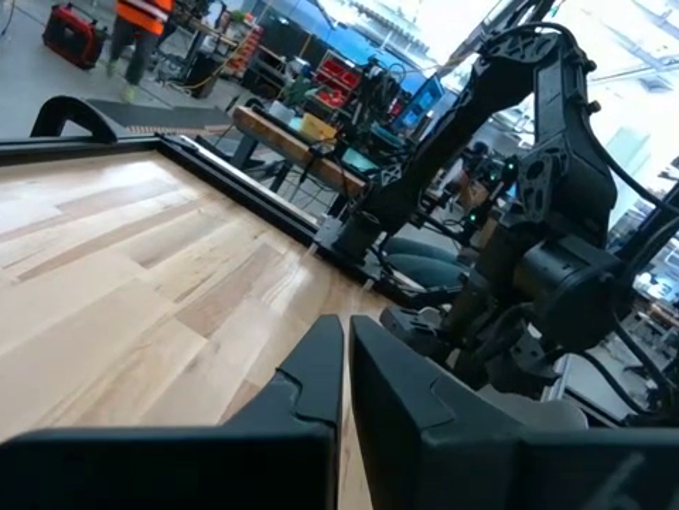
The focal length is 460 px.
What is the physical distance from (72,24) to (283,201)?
445.3 centimetres

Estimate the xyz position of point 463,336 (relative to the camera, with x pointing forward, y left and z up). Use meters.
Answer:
(0.488, -0.129, -0.085)

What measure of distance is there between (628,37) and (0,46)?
522.1cm

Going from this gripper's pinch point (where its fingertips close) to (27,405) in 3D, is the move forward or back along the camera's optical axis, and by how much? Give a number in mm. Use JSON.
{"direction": "forward", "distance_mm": 146}

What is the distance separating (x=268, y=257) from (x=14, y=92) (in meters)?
3.200

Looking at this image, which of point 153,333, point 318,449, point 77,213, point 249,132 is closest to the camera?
point 318,449

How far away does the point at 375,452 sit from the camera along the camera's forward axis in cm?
8.0

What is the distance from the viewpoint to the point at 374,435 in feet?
0.263

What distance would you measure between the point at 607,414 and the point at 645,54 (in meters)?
4.372

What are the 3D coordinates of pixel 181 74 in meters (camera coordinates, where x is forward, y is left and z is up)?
(5.244, 1.848, 2.106)

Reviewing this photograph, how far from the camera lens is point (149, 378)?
32.7cm

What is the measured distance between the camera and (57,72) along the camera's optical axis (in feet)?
12.024

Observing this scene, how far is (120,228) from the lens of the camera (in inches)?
18.77

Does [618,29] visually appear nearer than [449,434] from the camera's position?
No

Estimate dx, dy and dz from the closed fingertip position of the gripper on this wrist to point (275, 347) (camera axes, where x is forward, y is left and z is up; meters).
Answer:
(0.345, 0.069, -0.073)

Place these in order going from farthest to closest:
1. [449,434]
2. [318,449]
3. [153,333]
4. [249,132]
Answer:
1. [249,132]
2. [153,333]
3. [449,434]
4. [318,449]

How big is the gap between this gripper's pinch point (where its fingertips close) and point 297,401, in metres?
0.046

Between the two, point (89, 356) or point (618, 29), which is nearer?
point (89, 356)

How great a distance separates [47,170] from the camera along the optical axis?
1.610ft

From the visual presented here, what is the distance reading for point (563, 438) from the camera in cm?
3.7

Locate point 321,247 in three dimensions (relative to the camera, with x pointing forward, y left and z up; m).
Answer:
(0.747, 0.030, 0.013)

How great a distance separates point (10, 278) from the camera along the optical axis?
329 millimetres

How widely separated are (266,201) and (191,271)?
33.4cm

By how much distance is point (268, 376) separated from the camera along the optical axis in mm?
410

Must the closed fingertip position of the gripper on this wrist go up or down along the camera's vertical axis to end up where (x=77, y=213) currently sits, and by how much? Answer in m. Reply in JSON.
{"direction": "up", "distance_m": 0.063}

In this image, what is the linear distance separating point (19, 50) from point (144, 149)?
13.168ft
